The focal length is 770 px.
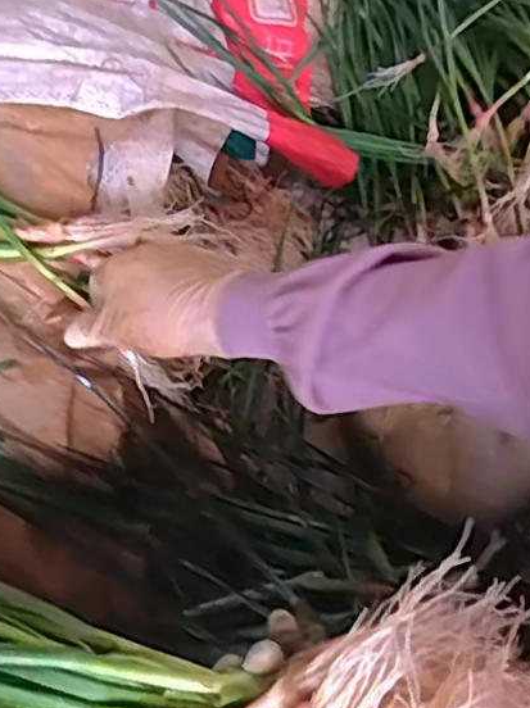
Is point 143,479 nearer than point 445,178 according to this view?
Yes

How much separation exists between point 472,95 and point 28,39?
502 mm

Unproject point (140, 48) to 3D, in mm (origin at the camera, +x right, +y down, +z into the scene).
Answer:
(-117, -289, 693)

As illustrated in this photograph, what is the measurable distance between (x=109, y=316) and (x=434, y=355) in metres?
0.22

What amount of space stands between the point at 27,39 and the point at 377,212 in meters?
0.45

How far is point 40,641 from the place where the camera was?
40.5cm

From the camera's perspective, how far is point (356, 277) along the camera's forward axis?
0.41 m

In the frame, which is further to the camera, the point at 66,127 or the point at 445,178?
the point at 445,178

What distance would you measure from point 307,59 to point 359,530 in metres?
0.53

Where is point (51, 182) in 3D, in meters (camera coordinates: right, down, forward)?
(-0.180, -0.144, 0.624)

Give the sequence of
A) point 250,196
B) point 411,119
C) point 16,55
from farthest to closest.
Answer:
point 411,119 > point 250,196 > point 16,55

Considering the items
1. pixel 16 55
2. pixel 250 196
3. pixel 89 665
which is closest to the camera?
pixel 89 665

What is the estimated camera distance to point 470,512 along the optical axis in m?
0.67

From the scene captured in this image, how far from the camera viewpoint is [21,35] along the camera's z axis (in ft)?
2.08

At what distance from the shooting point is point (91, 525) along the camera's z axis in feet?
1.91

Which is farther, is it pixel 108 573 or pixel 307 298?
pixel 108 573

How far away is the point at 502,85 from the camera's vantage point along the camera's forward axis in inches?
35.10

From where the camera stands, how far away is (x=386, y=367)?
0.42 m

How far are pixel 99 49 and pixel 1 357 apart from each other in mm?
291

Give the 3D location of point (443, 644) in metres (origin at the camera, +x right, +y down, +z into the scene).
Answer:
(0.079, 0.129, 0.374)

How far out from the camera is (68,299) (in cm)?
57.0

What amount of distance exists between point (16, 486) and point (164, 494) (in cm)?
11.7

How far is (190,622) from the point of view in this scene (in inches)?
23.58
